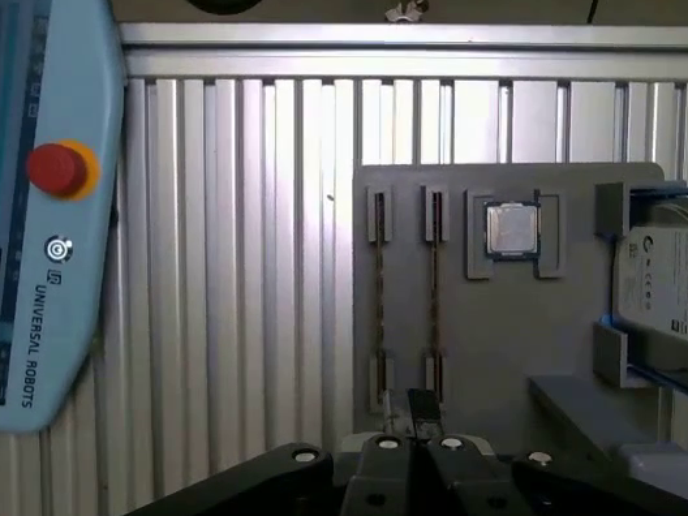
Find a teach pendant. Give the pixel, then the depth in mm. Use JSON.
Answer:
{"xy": [12, 189], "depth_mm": 325}

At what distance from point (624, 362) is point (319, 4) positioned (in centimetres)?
105.7

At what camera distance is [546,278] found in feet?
1.112

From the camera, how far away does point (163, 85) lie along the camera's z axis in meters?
0.344

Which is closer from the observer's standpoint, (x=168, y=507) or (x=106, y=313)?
(x=168, y=507)

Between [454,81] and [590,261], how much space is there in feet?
0.496

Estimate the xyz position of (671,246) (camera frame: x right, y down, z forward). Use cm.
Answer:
(17.8, -0.6, 27.1)

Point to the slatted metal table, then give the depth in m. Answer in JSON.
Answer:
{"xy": [246, 257], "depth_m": 0.353}

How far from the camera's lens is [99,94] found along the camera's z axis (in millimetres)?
314

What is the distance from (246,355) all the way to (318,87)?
0.188 metres

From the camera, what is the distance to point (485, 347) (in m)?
0.344

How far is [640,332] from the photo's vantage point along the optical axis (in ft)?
0.992

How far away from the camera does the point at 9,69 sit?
317 millimetres

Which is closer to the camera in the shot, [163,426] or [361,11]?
[163,426]

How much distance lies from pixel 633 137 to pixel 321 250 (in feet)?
0.738

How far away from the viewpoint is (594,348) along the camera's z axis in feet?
1.114

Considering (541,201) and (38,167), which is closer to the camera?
(38,167)

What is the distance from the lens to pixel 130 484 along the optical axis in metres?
0.371

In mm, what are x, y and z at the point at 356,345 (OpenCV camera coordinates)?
(9, 59, 351)
